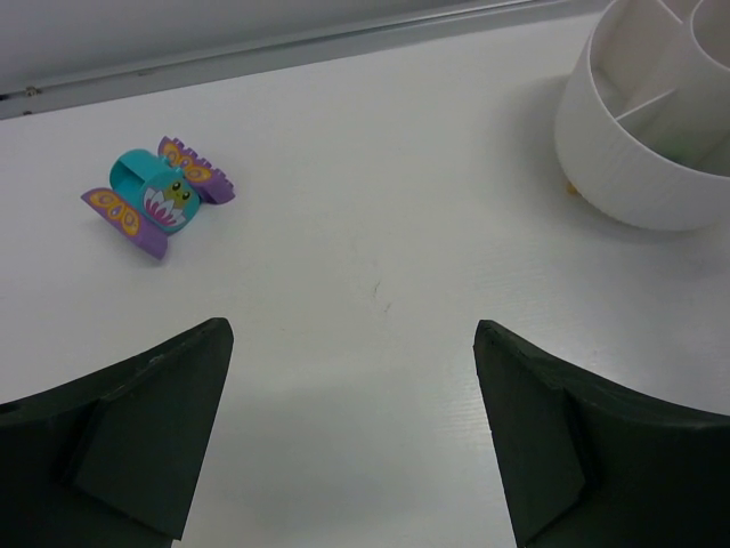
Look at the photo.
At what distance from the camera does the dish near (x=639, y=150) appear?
~24 cm

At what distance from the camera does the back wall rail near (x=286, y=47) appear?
~42 cm

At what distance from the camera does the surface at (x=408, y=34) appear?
~41 cm

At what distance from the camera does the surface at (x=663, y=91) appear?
~25 cm

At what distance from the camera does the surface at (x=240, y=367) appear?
~32 cm

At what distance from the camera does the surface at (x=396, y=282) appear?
~33 cm

